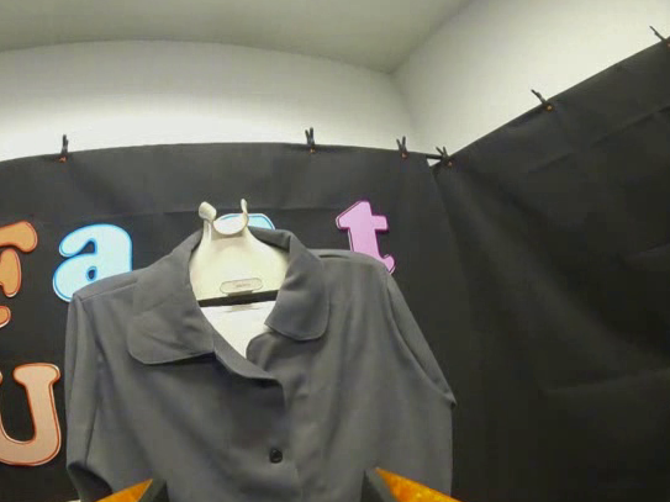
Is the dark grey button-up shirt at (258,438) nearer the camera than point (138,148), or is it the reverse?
The dark grey button-up shirt at (258,438).
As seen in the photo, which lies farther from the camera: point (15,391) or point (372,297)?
Point (15,391).
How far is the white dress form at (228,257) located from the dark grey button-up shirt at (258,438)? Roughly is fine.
Approx. 25 cm.
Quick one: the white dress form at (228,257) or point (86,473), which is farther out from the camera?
The white dress form at (228,257).
